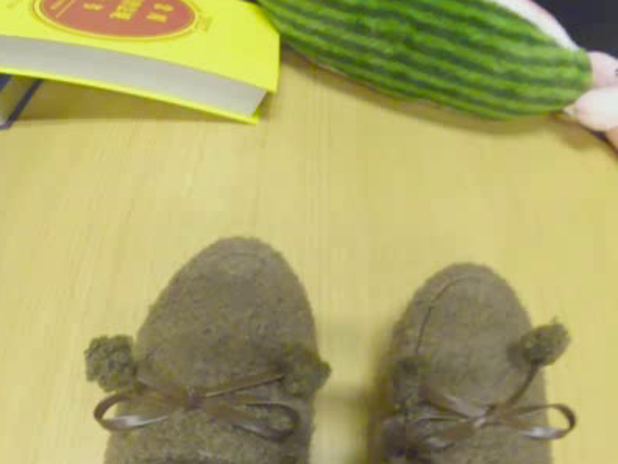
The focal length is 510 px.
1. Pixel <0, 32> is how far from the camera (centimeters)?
30.1 centimeters
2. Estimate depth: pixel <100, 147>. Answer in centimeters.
37.9 centimeters
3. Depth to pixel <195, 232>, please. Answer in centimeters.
32.4 centimeters
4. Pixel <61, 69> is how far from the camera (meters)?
0.337 meters
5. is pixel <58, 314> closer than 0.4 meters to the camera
Yes
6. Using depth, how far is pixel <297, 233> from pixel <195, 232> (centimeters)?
6.5 centimeters
